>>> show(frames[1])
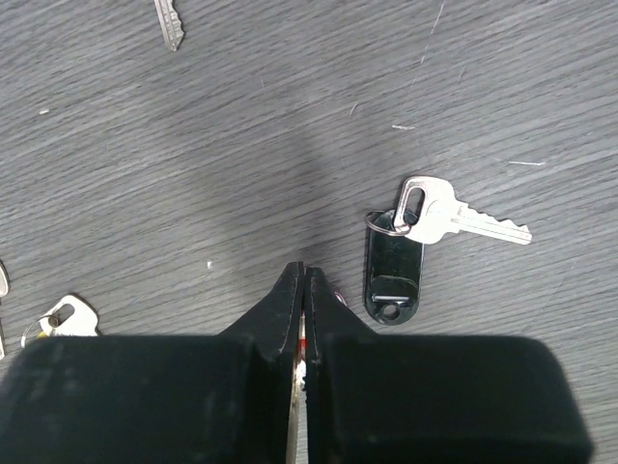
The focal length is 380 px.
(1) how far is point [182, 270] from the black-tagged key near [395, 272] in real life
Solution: 0.09m
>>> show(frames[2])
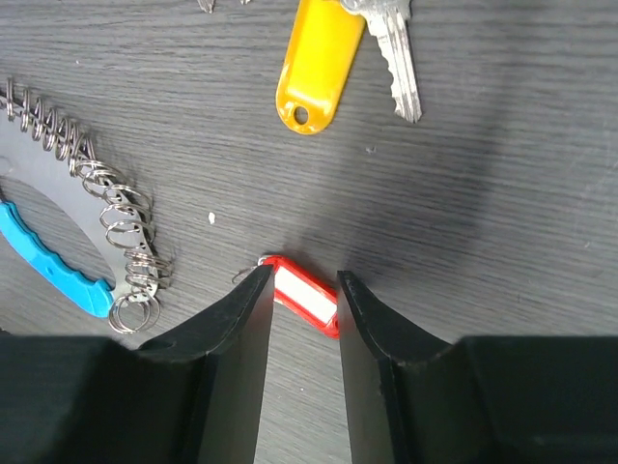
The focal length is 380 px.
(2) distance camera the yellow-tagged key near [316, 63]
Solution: 0.12m
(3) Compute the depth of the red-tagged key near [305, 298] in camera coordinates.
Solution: 0.16m
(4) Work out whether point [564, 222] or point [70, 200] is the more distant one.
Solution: Point [70, 200]
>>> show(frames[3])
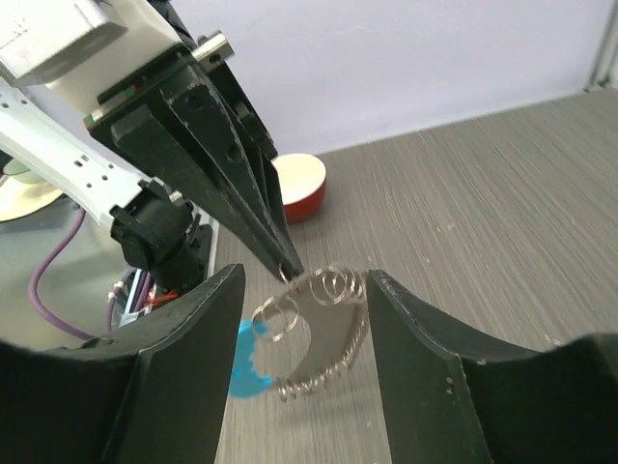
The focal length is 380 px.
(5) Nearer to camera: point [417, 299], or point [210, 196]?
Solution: Point [417, 299]
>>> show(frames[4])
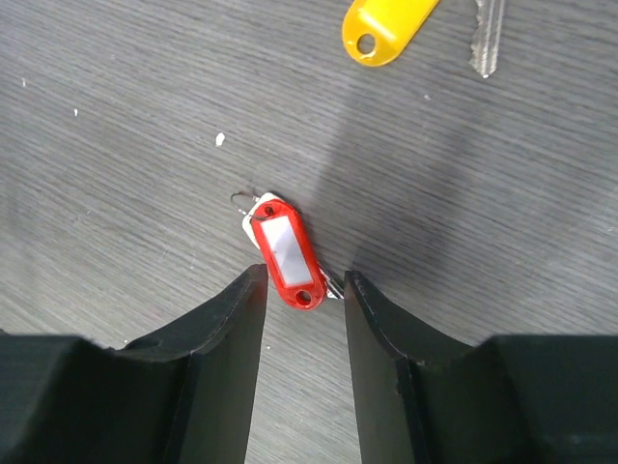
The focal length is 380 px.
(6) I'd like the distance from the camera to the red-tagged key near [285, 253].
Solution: 0.15m
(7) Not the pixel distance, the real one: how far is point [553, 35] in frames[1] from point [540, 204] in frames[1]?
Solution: 0.06m
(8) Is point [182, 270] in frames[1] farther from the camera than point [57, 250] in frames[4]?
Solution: No
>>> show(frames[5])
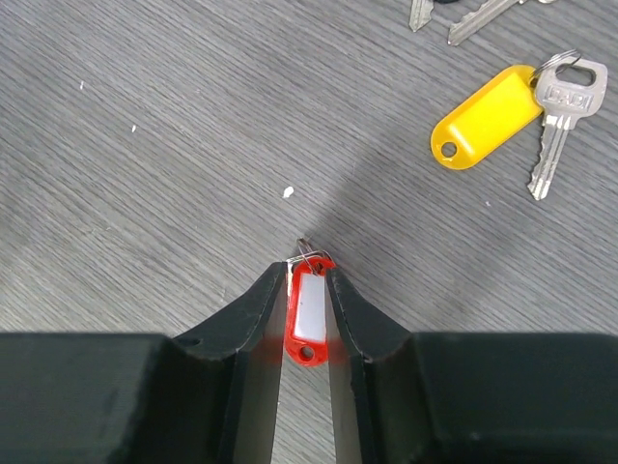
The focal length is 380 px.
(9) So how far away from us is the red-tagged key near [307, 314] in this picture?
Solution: 0.16m
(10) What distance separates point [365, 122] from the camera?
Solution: 0.16m
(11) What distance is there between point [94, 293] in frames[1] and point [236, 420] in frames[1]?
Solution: 0.15m
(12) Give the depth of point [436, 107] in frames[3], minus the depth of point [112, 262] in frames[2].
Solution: 0.50m
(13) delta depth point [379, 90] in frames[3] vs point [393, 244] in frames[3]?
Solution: 0.19m
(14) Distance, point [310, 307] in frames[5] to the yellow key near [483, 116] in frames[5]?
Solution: 0.10m
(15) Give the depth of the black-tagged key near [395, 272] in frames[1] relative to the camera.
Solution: 0.15m
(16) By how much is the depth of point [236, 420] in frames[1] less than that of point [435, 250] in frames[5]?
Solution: 0.11m
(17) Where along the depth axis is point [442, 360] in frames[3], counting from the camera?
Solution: 0.07m
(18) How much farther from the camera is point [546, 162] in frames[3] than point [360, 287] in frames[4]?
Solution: 0.43m
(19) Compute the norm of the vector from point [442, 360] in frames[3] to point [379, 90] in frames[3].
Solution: 0.69m
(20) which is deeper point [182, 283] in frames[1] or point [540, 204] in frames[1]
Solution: Point [182, 283] in frames[1]
